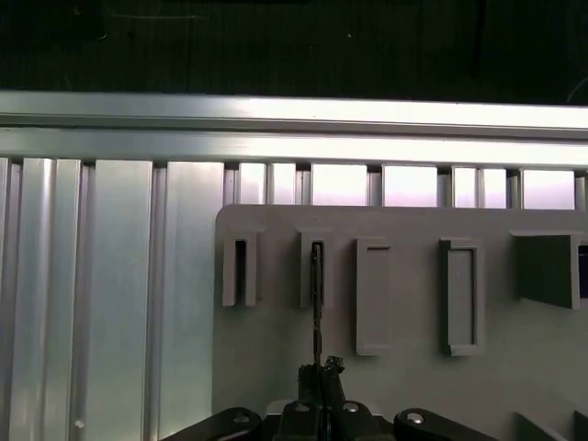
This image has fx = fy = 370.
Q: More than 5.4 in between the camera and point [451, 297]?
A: Yes
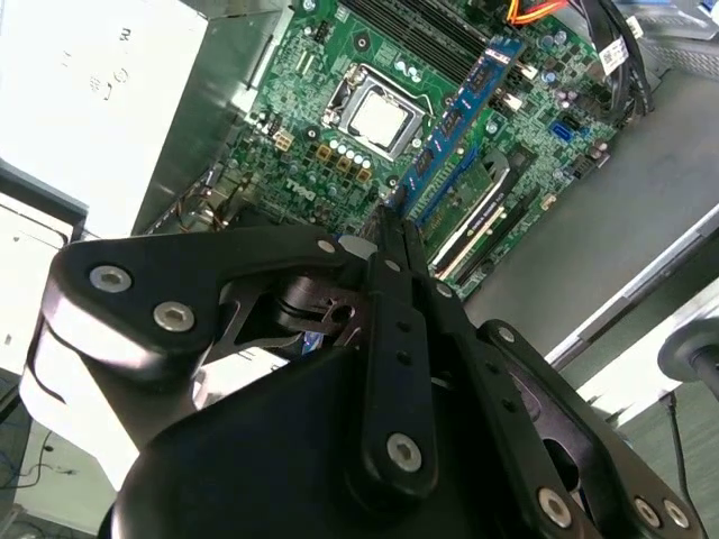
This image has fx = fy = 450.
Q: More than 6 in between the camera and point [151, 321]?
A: No
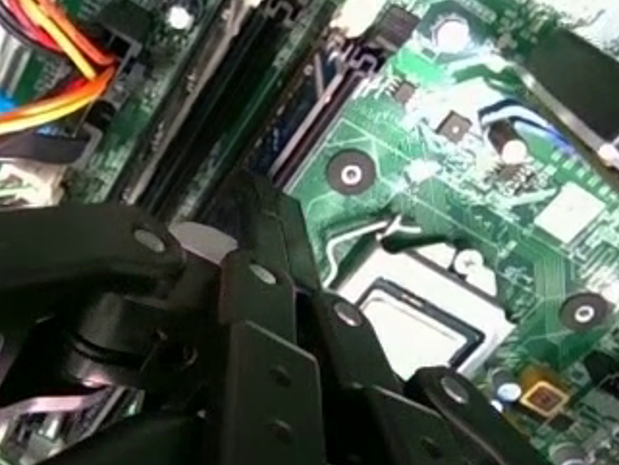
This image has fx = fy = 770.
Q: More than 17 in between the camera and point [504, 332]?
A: No
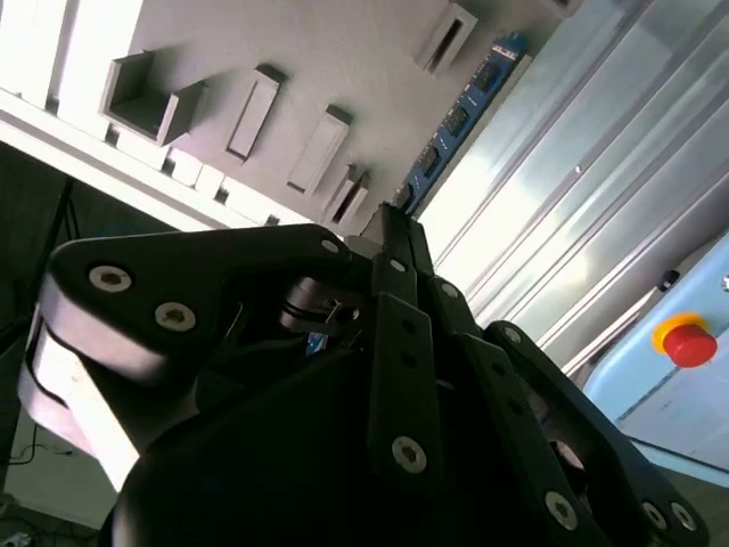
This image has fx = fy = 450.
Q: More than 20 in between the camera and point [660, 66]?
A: No
